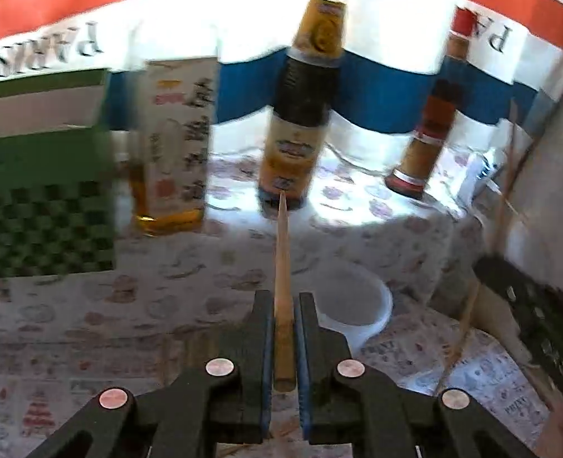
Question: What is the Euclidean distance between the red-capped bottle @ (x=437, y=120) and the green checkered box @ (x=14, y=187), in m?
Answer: ~0.434m

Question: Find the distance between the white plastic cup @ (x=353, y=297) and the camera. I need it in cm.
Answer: ~37.7cm

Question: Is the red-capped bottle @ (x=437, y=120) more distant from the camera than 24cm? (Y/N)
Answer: Y

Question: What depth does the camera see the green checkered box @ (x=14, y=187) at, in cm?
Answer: ~17.9cm

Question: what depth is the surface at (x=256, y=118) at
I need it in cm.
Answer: ~32.9cm

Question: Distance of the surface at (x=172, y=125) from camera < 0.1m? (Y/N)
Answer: N

